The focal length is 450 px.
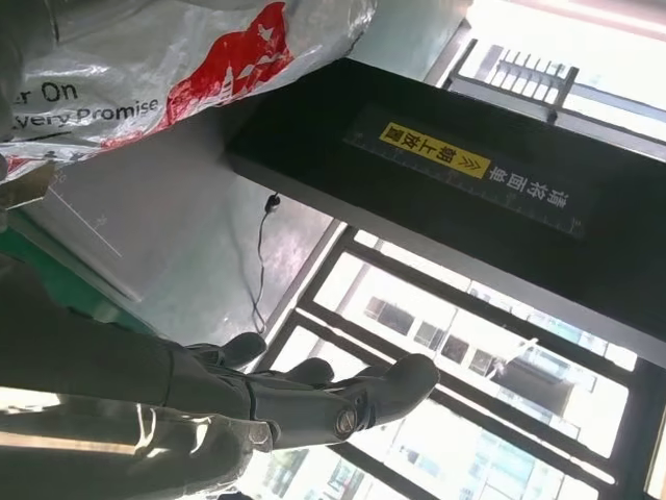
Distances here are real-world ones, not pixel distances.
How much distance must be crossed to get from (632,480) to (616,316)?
2794mm

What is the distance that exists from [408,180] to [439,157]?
0.100ft

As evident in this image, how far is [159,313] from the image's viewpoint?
1.557ft

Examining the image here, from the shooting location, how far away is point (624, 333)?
31.4cm

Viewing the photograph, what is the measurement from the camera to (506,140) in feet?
1.151

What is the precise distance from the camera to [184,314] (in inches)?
20.73

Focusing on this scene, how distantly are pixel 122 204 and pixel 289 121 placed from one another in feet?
0.498

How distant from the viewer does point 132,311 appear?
43.3 centimetres

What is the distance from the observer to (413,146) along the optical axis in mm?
355

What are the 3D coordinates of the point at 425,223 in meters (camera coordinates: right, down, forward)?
(0.068, -0.020, 0.338)

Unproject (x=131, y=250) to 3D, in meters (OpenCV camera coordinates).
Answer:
(-0.157, 0.000, 0.342)

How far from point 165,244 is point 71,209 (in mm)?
107

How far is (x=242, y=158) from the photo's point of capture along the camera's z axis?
0.380m

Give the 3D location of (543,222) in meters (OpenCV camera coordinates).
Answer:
(0.152, -0.020, 0.329)

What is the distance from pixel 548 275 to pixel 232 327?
1.571ft

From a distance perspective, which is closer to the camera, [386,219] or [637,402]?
[386,219]

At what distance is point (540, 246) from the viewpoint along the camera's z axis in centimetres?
32.5

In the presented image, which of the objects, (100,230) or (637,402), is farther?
(637,402)

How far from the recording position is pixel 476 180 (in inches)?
13.48

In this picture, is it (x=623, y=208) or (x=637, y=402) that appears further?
(x=637, y=402)

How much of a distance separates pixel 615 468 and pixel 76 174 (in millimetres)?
3027
